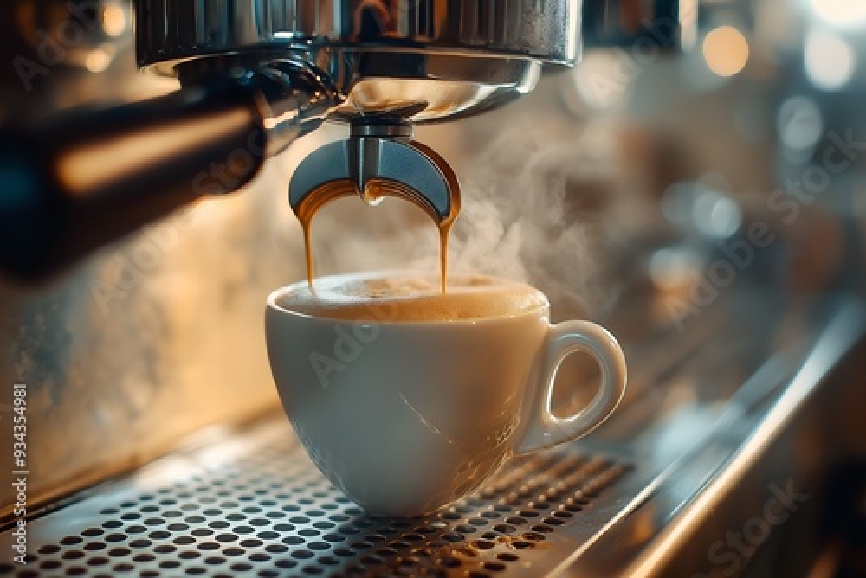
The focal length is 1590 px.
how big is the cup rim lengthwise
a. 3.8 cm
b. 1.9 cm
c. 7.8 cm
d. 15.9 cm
c
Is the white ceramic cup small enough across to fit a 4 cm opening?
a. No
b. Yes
a
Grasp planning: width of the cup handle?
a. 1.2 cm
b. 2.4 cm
b
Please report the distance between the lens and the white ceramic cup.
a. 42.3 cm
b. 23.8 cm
a
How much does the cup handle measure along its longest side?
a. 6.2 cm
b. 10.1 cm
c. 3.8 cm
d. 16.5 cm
c
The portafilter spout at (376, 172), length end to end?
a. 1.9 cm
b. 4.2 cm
b
